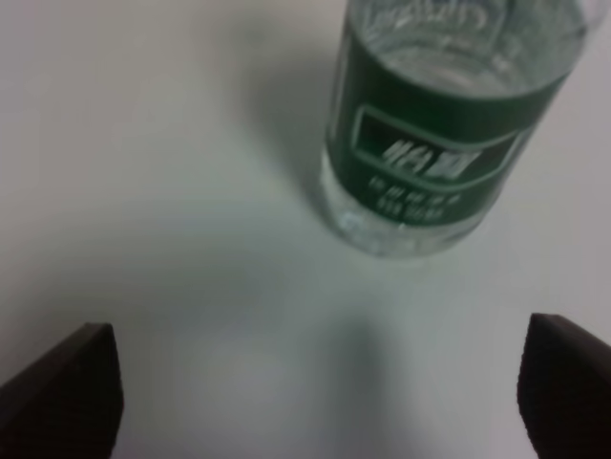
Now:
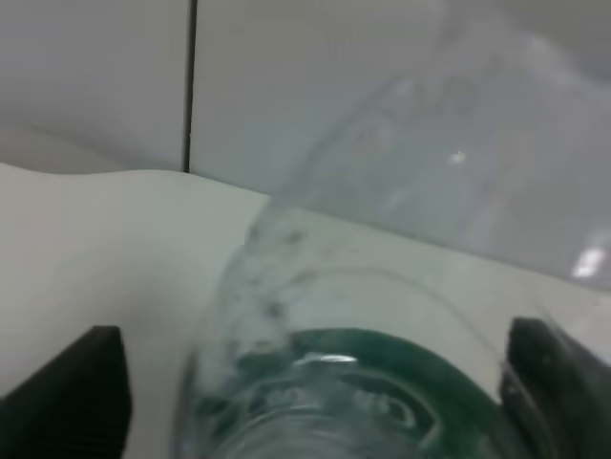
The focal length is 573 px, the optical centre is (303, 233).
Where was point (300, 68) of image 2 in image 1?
out of view
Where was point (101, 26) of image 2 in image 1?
out of view
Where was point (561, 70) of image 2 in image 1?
out of view
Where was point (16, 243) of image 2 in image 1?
out of view
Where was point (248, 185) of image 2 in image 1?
out of view
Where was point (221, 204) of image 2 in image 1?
out of view
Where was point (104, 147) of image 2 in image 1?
out of view
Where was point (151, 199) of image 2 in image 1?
out of view
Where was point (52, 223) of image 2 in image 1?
out of view
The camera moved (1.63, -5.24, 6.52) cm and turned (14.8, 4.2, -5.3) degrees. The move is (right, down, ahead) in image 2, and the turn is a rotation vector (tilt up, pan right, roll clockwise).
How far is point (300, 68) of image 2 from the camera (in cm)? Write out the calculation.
Match in image 1: out of view, so can't triangulate
Depth ≈ 23.1 cm
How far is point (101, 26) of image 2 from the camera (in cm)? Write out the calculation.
Match in image 1: out of view, so can't triangulate
Depth ≈ 23.5 cm
